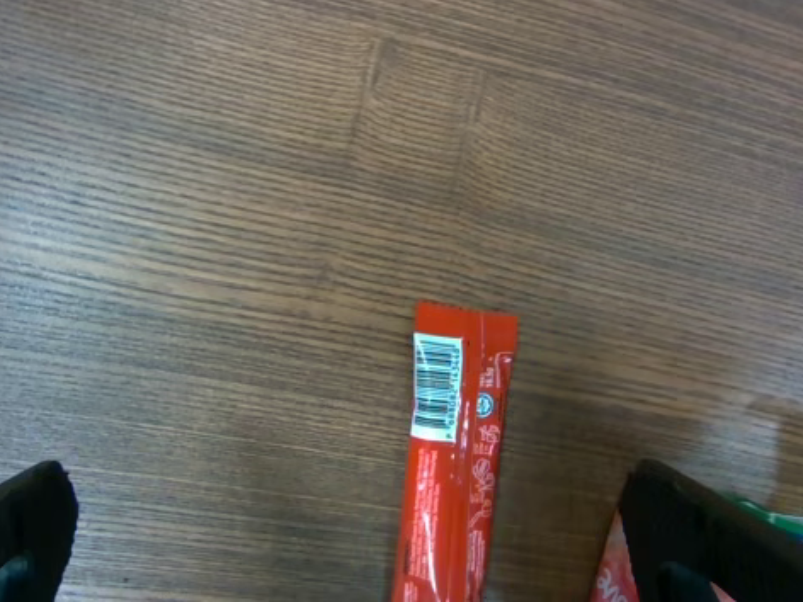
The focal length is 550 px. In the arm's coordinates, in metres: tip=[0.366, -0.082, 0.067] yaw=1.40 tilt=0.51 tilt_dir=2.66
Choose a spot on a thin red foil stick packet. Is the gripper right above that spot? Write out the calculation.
Thin red foil stick packet: at (465, 339)
Where the gripper would land: (305, 412)
Error right in the picture ≈ 0.051 m
Error up in the picture ≈ 0.023 m
Picture right, in the arm's axes = (cos(yaw), sin(yaw)) = (cos(1.40), sin(1.40)) = (0.170, 0.985)
Picture up, in the arm's axes = (-sin(yaw), cos(yaw)) = (-0.985, 0.170)
Move = error right × picture right + error up × picture up = 0.051 × (0.170, 0.985) + 0.023 × (-0.985, 0.170) = (-0.014, 0.054) m
New position = tip + move = (0.366, -0.082) + (-0.014, 0.054) = (0.352, -0.028) m
Distance to move = √((-0.014)² + 0.054²) = 0.056 m
Lined up (within 0.02 m)? 0.056 ≥ 0.02, so no
